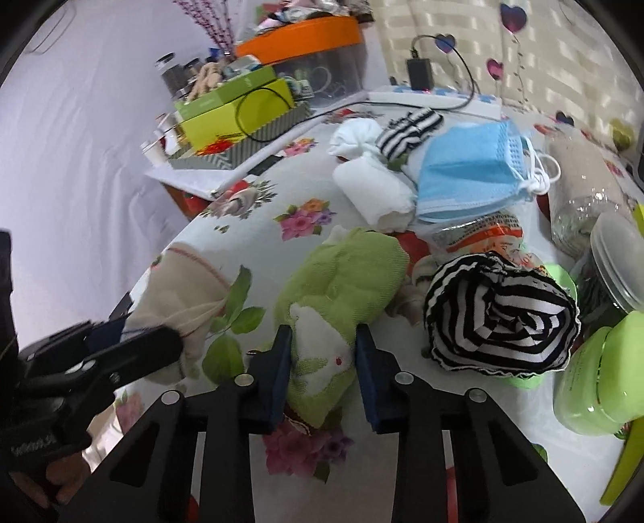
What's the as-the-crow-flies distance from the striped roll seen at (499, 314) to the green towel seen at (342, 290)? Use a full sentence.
The striped roll seen at (499, 314) and the green towel seen at (342, 290) are 8 cm apart.
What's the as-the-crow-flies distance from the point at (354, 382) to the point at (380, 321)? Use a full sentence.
The point at (354, 382) and the point at (380, 321) are 4 cm apart.
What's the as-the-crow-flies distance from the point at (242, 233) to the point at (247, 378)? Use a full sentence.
The point at (242, 233) and the point at (247, 378) are 18 cm apart.
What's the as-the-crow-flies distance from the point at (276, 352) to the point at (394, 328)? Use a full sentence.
The point at (276, 352) and the point at (394, 328) are 7 cm apart.
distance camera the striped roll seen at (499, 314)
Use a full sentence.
The depth at the striped roll seen at (499, 314) is 9 cm.
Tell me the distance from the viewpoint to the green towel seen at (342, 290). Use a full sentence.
The picture puts the green towel seen at (342, 290) at a depth of 12 cm.
